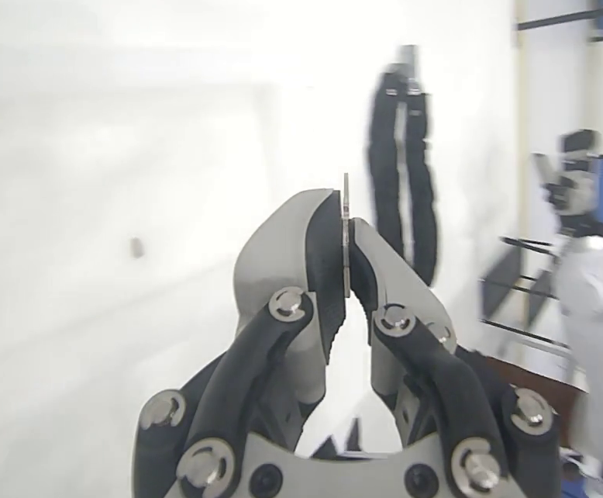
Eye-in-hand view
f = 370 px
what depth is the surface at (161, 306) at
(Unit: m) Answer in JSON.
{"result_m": 0.252}

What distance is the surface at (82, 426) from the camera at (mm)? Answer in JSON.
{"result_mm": 243}

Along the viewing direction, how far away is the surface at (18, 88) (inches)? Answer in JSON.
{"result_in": 7.4}

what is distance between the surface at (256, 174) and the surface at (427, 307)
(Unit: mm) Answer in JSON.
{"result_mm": 214}

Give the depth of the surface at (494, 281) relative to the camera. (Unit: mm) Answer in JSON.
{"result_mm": 2524}

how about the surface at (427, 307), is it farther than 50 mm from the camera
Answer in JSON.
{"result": true}

